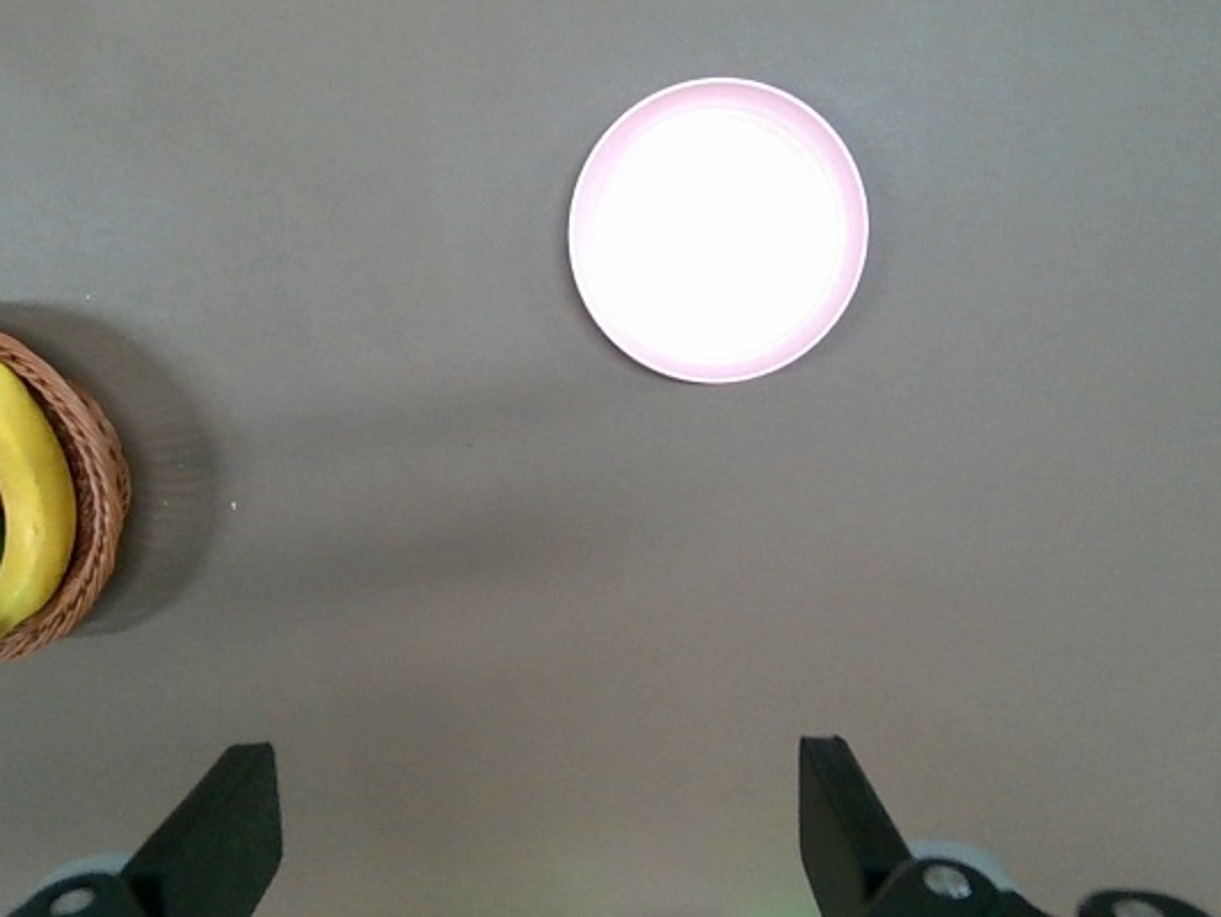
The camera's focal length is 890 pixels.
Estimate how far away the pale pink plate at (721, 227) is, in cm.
57.5
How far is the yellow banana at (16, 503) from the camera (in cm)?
59.0
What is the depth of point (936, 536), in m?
0.633
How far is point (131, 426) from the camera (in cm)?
63.6
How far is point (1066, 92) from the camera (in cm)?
57.2
